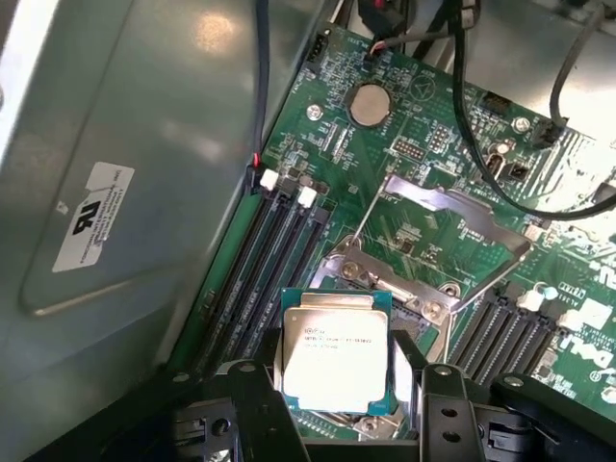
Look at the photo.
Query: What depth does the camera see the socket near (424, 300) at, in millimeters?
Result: 185 millimeters
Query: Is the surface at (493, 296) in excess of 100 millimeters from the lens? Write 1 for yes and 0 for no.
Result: 1
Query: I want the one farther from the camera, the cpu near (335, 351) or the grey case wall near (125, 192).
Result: The cpu
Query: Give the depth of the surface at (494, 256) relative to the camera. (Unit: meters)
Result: 0.190 meters
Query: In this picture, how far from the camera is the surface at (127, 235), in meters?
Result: 0.118 meters
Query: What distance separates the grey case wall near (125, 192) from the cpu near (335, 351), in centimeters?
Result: 8.9 centimeters
